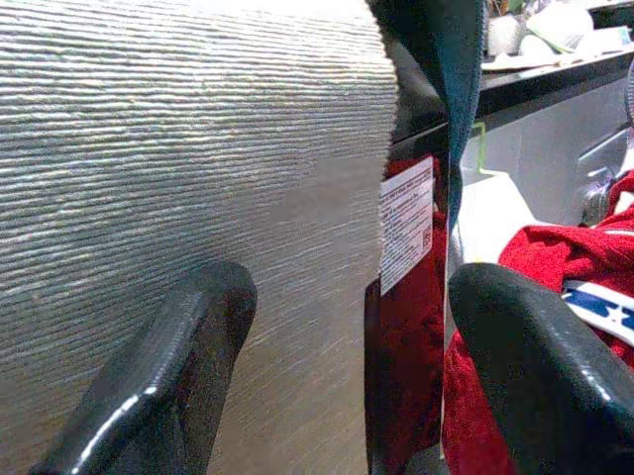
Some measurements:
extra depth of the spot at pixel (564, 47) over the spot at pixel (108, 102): 41.2 in
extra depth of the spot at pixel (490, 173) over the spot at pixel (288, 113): 23.4 in
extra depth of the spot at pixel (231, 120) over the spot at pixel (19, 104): 1.1 in
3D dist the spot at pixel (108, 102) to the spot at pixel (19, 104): 0.6 in
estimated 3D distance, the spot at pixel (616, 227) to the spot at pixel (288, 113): 10.8 in
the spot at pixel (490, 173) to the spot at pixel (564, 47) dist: 28.4 in
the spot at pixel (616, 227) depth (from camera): 11.0 in
